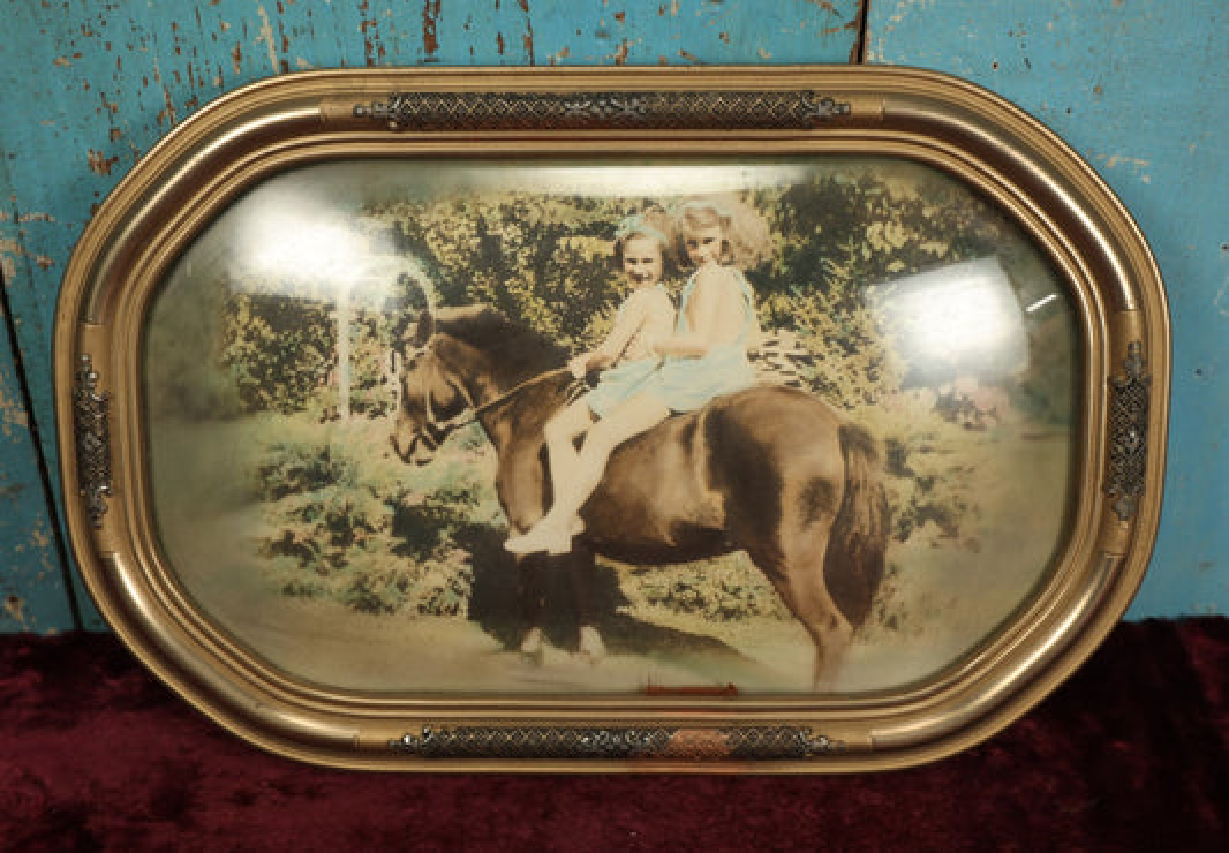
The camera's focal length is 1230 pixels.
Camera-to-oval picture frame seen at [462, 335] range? 64.6 centimeters
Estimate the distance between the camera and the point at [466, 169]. 63.7 centimeters
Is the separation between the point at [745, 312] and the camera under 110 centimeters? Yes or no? yes
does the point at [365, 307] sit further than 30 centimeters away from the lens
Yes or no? yes
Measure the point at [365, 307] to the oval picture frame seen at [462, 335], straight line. 5.2 centimeters
